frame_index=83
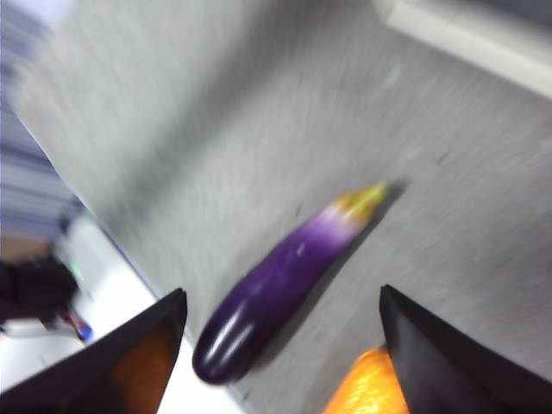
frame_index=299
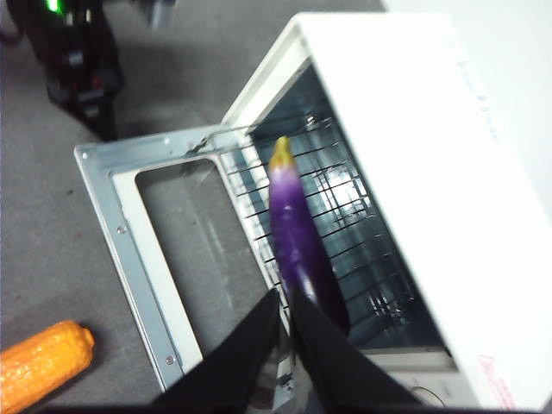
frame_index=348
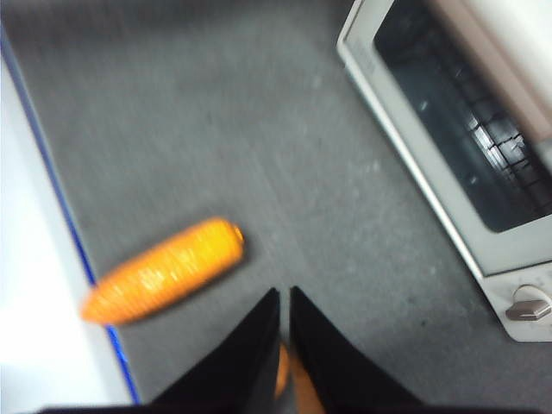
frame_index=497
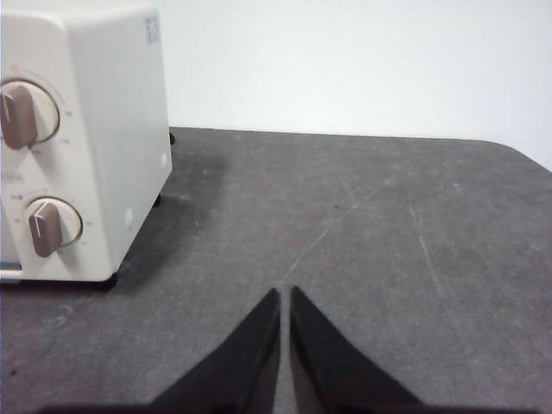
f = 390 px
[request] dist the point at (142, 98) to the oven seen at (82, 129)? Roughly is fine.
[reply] 115 millimetres
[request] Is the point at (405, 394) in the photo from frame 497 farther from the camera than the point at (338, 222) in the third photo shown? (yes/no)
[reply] no
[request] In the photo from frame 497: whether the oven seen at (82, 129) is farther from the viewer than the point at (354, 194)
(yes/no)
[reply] no
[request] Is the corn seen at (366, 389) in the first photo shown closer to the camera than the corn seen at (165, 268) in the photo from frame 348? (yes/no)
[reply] yes
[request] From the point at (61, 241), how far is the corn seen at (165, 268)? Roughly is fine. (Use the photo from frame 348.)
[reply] 106 millimetres
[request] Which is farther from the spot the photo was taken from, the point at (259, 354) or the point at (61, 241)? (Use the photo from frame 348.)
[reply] the point at (61, 241)
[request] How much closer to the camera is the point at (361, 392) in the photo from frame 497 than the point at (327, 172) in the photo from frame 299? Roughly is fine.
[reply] 401 millimetres
